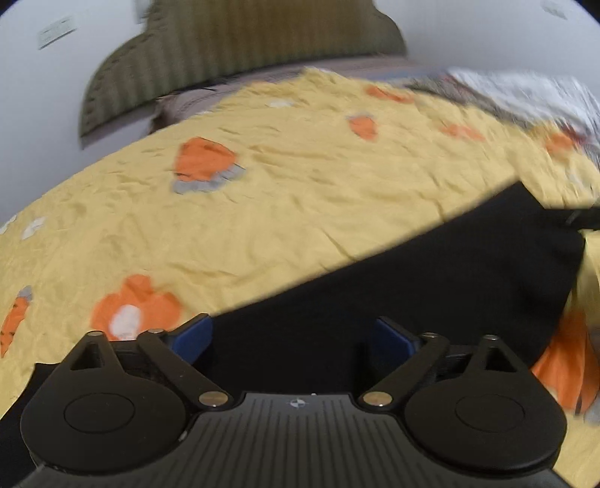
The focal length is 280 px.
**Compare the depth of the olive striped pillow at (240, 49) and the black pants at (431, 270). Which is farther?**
The olive striped pillow is farther.

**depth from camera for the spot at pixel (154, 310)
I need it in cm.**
Approximately 19.6 cm.

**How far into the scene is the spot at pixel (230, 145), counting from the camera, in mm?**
The spot at pixel (230, 145) sits about 403 mm away.

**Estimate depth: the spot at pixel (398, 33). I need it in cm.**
I'd say 141.8 cm.

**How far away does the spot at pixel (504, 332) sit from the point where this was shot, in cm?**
About 15.3 cm.

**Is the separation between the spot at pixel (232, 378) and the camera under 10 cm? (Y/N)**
N

